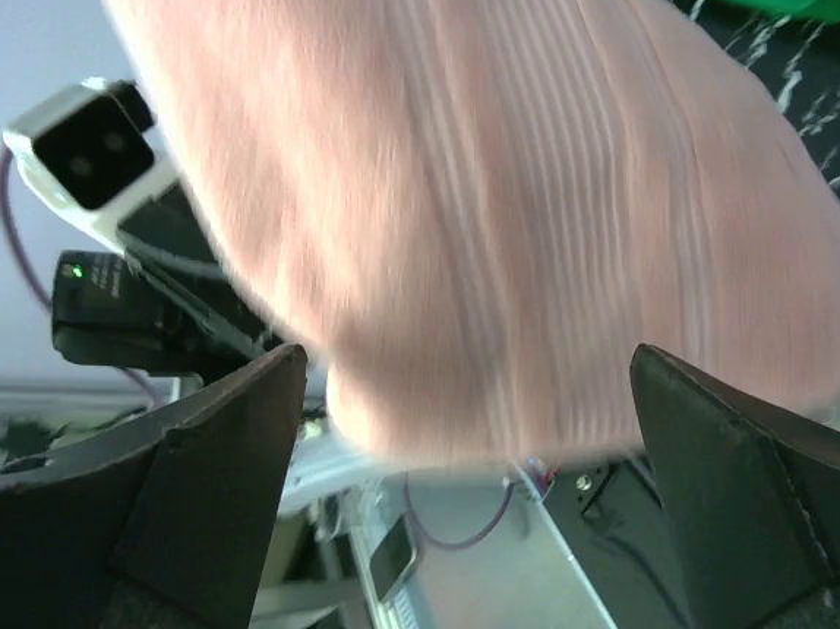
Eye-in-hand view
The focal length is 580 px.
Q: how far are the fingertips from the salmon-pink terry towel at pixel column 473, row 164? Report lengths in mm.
49 mm
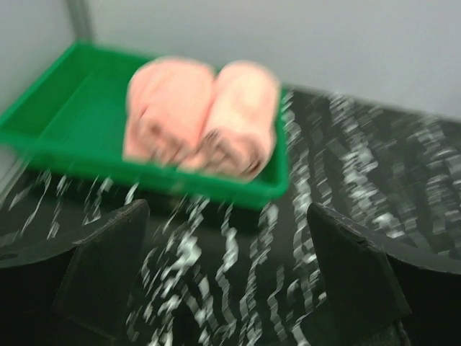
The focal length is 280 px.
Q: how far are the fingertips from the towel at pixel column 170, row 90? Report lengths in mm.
291 mm
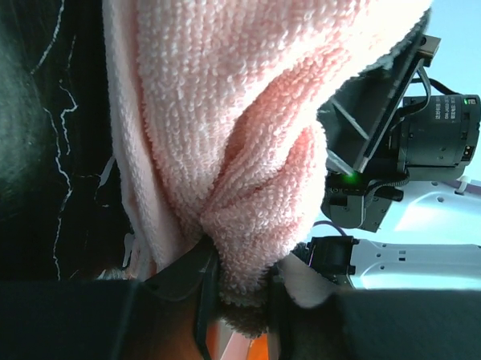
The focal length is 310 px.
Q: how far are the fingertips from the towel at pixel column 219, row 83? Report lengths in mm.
79 mm
